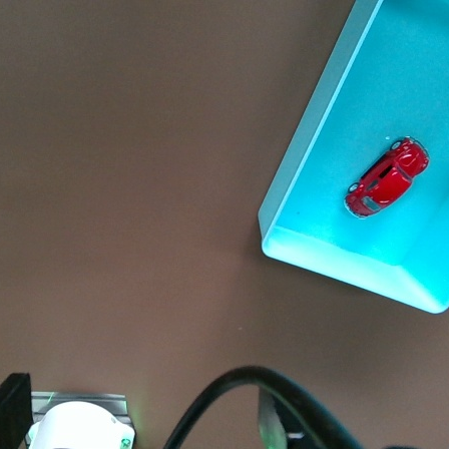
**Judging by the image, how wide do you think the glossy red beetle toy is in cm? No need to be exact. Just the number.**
5

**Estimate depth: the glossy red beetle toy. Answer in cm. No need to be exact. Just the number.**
47

